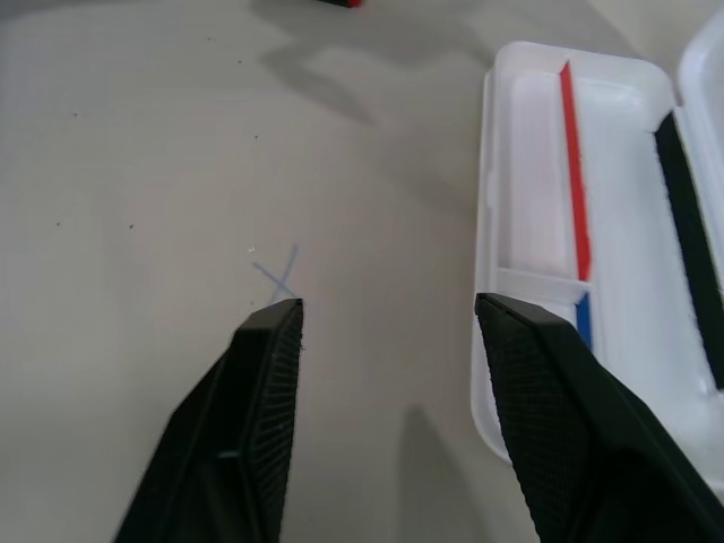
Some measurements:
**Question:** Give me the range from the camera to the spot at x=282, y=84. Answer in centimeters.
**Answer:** About 22.3 centimetres from the camera.

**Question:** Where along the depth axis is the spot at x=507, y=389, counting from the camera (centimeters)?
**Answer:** About 8.4 centimetres from the camera.

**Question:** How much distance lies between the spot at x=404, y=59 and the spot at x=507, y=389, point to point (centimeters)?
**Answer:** My estimate is 20.3 centimetres.

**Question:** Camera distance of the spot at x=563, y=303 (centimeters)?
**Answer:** Maybe 17.4 centimetres.

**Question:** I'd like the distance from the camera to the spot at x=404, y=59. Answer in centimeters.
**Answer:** 23.6 centimetres, roughly.

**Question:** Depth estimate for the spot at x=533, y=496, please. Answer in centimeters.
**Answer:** Roughly 7.3 centimetres.

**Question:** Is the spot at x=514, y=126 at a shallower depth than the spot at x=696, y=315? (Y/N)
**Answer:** N

